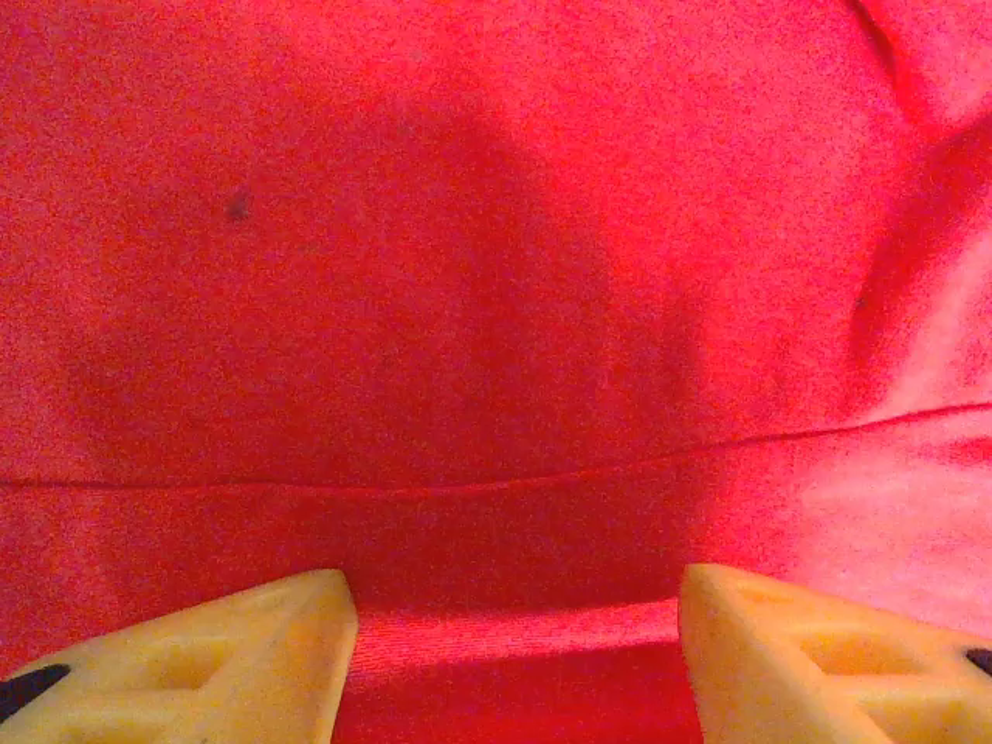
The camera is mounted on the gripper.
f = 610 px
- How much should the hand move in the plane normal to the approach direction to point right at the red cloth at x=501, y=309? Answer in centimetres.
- 0.2 centimetres to the left; 4.3 centimetres up
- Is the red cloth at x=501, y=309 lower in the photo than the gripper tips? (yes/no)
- no
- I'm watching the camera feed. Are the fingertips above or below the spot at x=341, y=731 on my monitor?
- above
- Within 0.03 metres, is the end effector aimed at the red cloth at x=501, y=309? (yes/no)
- no
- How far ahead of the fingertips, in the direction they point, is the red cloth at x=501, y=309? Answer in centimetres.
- 1.1 centimetres
